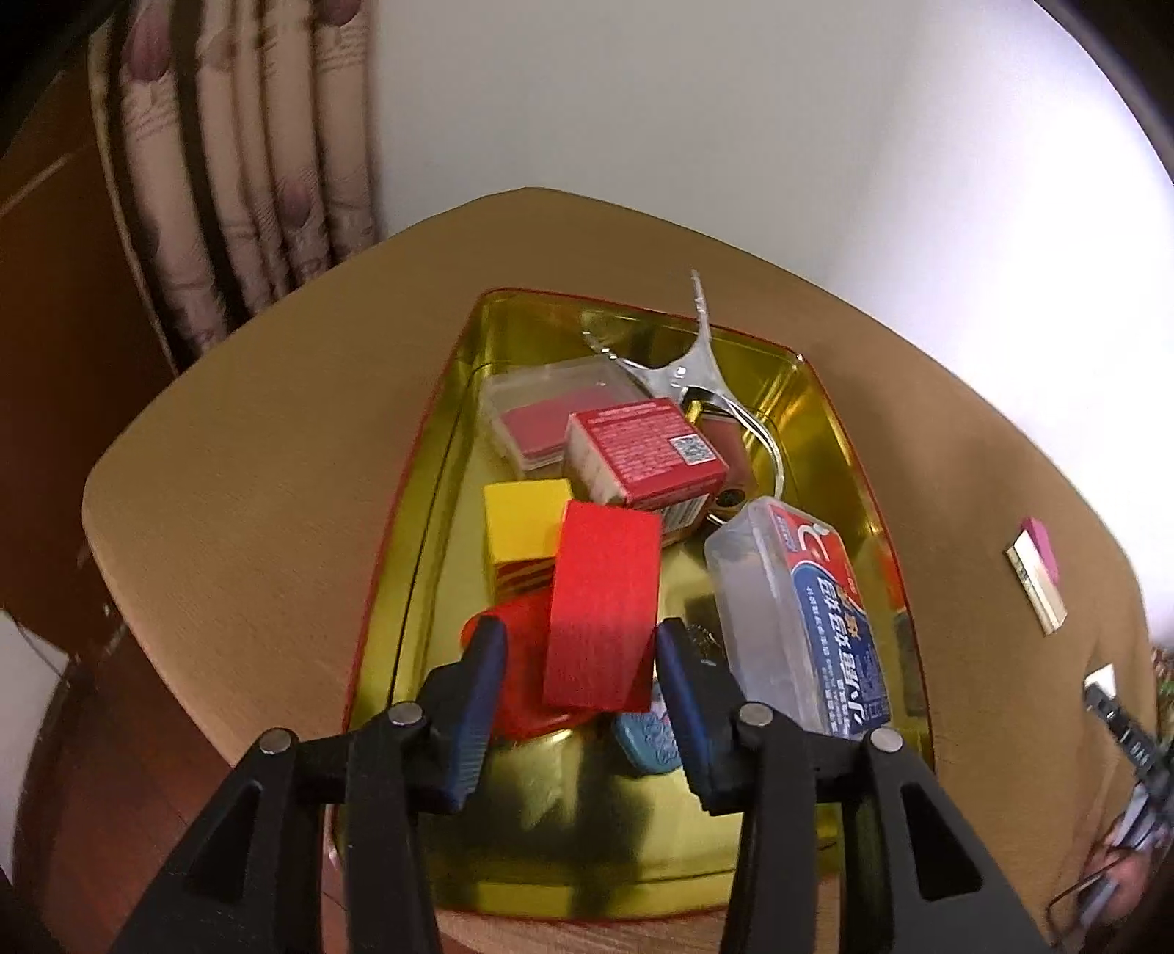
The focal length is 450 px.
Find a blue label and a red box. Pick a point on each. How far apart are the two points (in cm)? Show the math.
Blue label: pixel (800, 608), depth ≈ 12.8 cm
Red box: pixel (648, 456), depth ≈ 15.8 cm
Difference in the image plane ≈ 6.7 cm
Depth difference = 15.8 − 12.8 = 3.0 cm
Total distance = √(difference in the image plane² + depth difference²) = √(6.7² + 3.0²) = 7.3 cm
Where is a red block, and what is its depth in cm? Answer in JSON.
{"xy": [605, 608], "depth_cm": 12.0}
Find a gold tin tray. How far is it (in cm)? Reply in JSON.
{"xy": [434, 528], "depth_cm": 17.5}
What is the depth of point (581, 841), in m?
0.124
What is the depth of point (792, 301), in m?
0.384
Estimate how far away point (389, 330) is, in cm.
26.7
